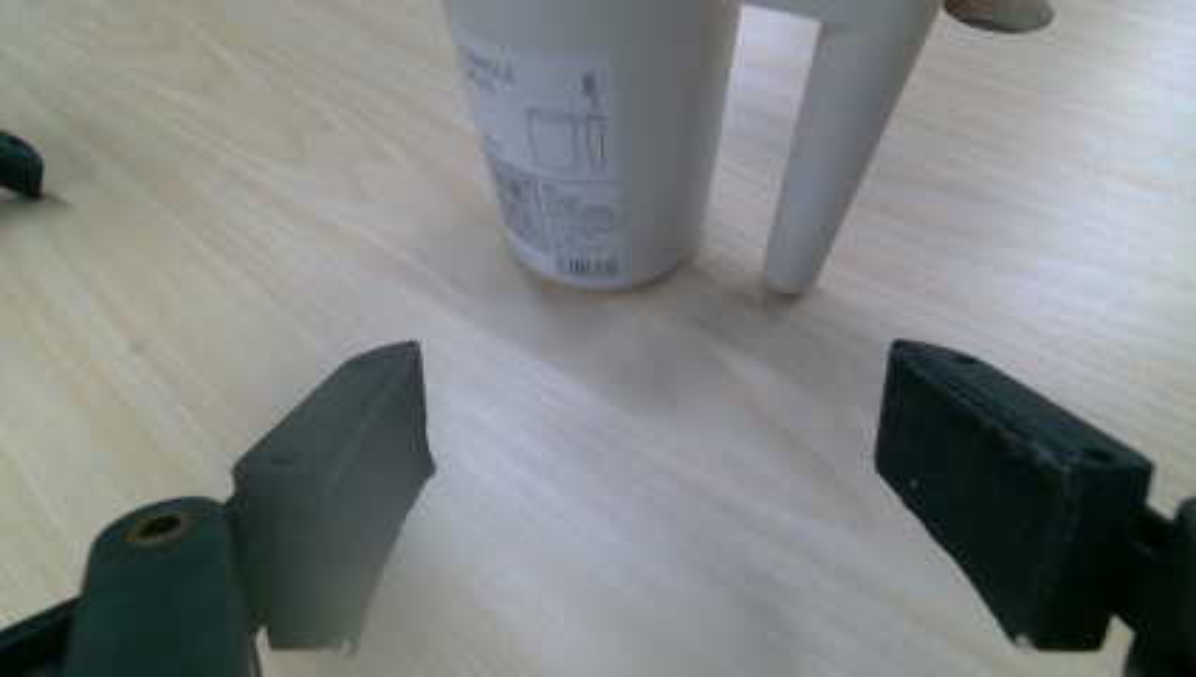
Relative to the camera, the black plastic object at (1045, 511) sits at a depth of 8.2 centimeters.
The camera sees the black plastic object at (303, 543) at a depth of 8.0 centimeters.
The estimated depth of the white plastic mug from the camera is 15.1 centimeters.
